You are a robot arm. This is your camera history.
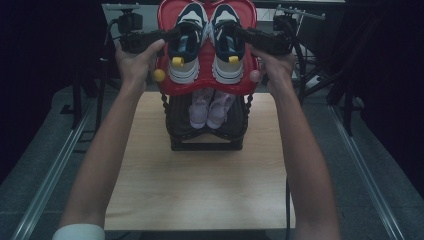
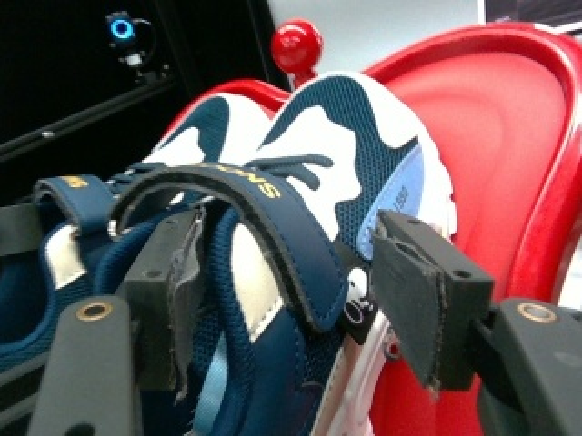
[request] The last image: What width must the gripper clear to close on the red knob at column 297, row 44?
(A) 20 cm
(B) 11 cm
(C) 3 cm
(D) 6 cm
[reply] (C)
